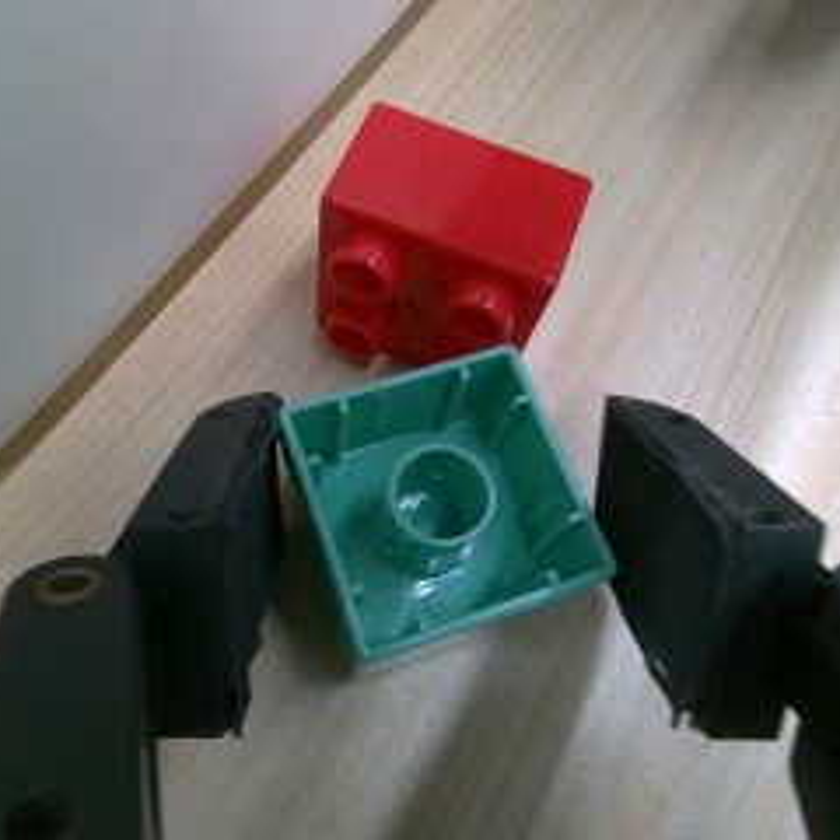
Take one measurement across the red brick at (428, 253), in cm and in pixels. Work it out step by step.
Real span ≈ 3.1 cm
Edges: (319, 213), (552, 299)
Span in pixels = √((552 − 319)² + (299 − 213)²) = 248 px
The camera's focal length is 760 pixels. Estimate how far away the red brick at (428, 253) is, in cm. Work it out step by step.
Distance = focal length × real span / span in pixels = 760 × 3.1 / 248 = 9.5 cm
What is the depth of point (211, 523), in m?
0.069
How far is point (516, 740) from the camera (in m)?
0.101
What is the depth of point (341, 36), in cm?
12.5
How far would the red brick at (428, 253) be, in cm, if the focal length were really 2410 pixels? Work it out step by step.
Distance = focal length × real span / span in pixels = 2410 × 3.1 / 248 = 30.1 cm
